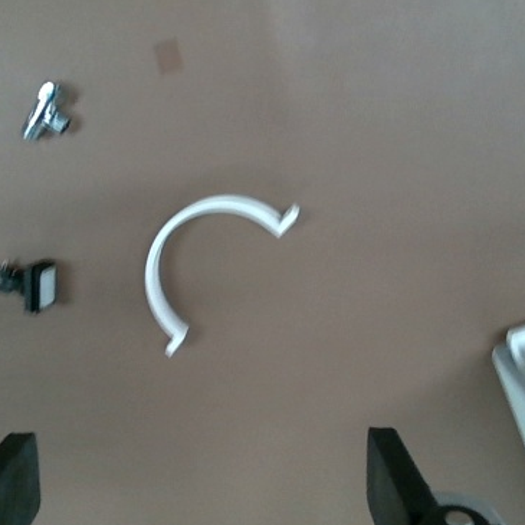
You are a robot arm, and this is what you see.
State the up/down offset of the white curved clip near (243, 206) from the gripper's pointing line in the tool frame.
[A] down by 52mm
[B] up by 52mm
B
The white curved clip near (243, 206): how far in front of the fingers, along the direction the hand points?
[A] 800mm
[B] 383mm
[C] 1669mm
[D] 184mm
B
Left of the end effector or right of it, where's the white curved clip near (243, 206)?
[A] right
[B] left
A
